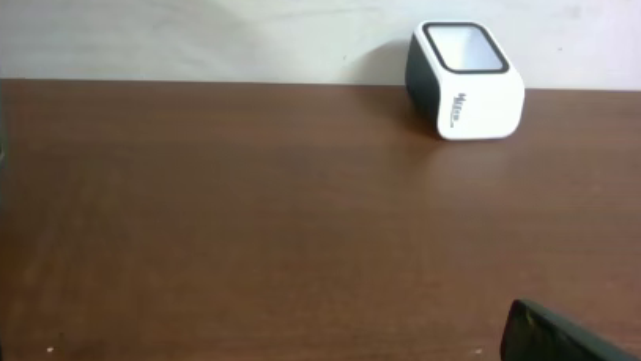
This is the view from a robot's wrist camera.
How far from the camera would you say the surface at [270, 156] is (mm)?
483 mm.
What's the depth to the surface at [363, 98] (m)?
Roughly 0.612 m from the viewpoint.
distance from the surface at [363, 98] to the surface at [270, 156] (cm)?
Close to 17.8 cm.
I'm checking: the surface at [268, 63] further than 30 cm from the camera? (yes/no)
yes
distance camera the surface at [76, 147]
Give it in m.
That's 0.462 m.
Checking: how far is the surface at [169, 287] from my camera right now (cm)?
Roughly 33.3 cm from the viewpoint.
